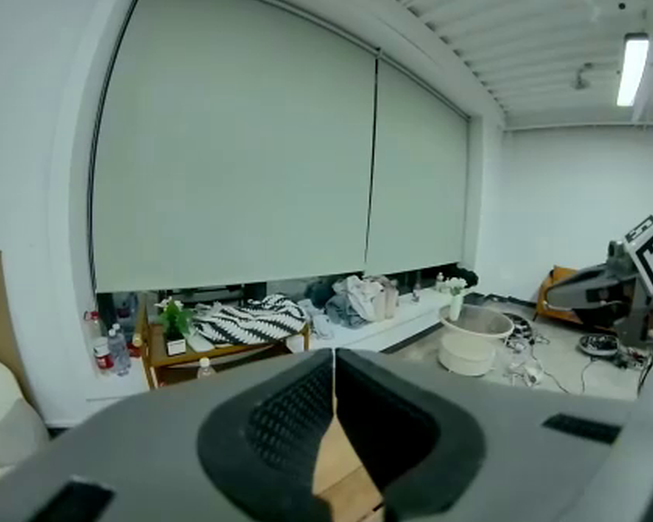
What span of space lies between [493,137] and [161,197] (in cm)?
374.4

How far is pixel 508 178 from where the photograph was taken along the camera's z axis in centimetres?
294.2

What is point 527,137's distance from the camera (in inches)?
103.19

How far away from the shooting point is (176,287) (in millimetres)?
1125

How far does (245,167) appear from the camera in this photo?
47.02 inches

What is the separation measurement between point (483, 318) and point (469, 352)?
0.973 feet

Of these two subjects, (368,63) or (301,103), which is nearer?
(301,103)

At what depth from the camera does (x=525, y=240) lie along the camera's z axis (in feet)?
9.461

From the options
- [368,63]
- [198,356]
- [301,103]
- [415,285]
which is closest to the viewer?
[198,356]

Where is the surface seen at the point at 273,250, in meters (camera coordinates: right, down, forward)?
(-0.316, -0.063, 1.391)

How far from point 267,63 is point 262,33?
21.1 centimetres

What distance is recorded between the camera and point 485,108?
2.281m

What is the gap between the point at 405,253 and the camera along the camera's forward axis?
2.132 metres

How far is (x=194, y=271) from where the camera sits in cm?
116.0

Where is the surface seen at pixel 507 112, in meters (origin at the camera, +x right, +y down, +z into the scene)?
(2.738, -2.186, 2.603)

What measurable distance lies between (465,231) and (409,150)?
1487mm

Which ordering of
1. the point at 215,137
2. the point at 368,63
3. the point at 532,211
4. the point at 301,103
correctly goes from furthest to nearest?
the point at 532,211 > the point at 368,63 > the point at 301,103 > the point at 215,137

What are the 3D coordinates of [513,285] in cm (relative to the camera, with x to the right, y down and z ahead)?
(289.2, 44.6, 309.7)

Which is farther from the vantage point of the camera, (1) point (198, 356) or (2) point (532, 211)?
(2) point (532, 211)

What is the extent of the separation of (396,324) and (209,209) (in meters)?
1.637

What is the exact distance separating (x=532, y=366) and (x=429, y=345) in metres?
0.983

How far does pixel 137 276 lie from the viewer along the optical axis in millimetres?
1005
